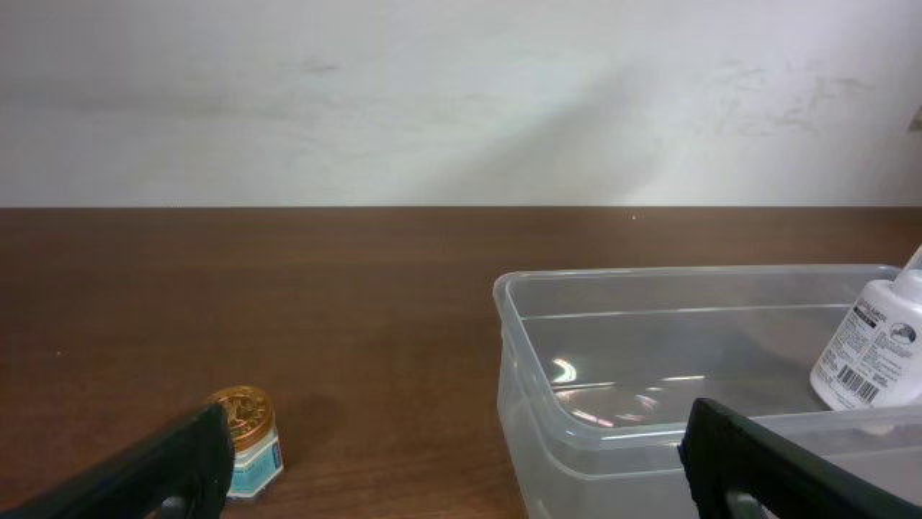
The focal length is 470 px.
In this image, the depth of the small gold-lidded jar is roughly 10 in.
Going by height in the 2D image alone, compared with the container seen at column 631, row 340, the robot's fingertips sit lower.
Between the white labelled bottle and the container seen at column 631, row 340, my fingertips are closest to the container.
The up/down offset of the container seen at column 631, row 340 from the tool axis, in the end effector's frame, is 5 in down.
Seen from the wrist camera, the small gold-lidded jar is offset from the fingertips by 5 in to the left.
